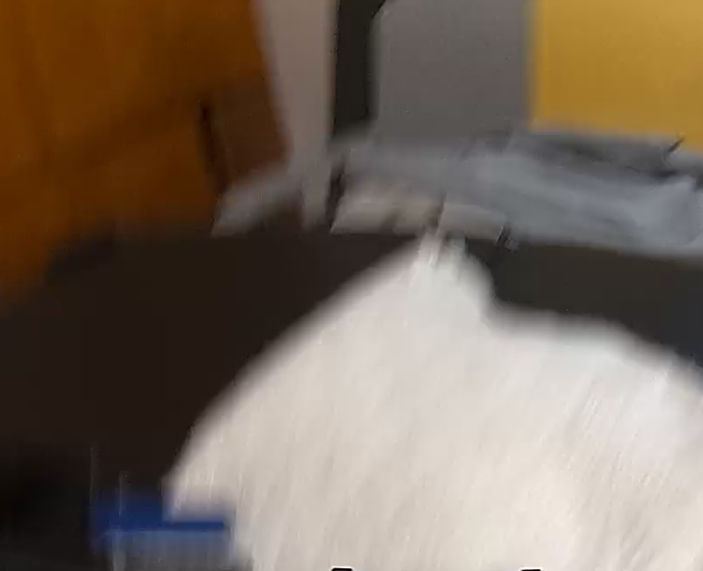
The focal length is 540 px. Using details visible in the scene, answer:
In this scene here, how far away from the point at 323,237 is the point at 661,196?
1.777ft

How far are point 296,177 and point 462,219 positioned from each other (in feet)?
1.185

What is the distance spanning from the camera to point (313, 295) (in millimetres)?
531

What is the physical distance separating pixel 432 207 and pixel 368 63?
54.2 centimetres

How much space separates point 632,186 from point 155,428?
77.8 cm

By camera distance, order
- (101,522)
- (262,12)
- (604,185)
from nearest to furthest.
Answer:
(101,522) → (604,185) → (262,12)

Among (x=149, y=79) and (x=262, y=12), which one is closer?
(x=149, y=79)

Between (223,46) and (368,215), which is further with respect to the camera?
(223,46)

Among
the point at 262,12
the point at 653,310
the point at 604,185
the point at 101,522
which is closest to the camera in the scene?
the point at 101,522

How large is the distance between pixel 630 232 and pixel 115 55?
1.187m

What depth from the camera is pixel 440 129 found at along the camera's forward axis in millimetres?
1123

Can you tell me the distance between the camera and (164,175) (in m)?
1.327

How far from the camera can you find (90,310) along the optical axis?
0.680m

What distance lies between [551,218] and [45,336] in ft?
2.420

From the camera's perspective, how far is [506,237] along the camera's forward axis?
0.568m

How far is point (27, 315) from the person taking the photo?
2.516ft

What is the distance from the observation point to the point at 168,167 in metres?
1.335

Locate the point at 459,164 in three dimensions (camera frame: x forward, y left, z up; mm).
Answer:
(959, -186, 226)

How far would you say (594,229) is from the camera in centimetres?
73.1

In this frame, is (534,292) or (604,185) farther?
(604,185)

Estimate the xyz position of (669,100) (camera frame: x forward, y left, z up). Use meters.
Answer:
(0.811, -0.533, 0.369)

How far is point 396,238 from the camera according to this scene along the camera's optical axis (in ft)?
2.038

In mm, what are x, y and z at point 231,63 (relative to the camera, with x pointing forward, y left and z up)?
(1459, 356, 658)
